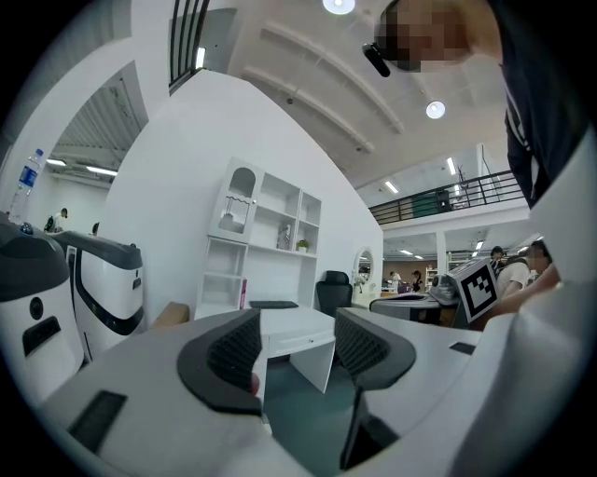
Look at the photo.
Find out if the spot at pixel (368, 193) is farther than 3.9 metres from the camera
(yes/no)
yes
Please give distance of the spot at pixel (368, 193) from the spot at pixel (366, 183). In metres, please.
approx. 0.661 metres
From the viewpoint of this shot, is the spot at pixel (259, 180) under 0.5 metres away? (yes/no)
no
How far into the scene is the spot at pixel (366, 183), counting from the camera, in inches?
approx. 225.0 inches
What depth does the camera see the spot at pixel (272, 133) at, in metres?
approx. 1.627 metres
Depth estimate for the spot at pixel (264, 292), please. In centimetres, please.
approx. 136.5 centimetres
